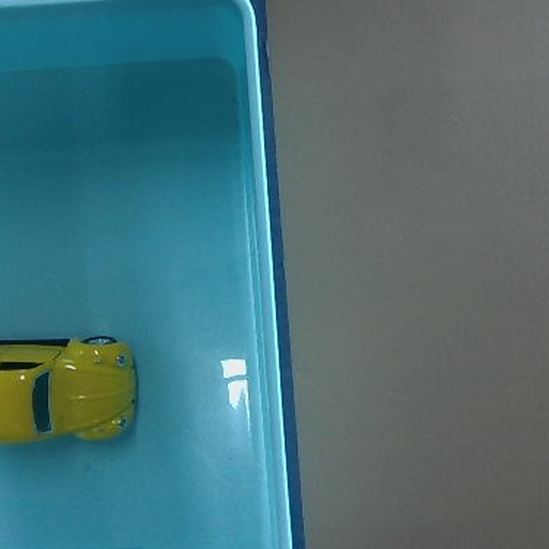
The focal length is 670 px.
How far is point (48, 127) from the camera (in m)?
0.348
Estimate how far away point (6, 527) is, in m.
0.355
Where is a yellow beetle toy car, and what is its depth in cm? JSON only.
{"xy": [28, 390], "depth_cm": 31.4}
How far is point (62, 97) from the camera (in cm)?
34.7
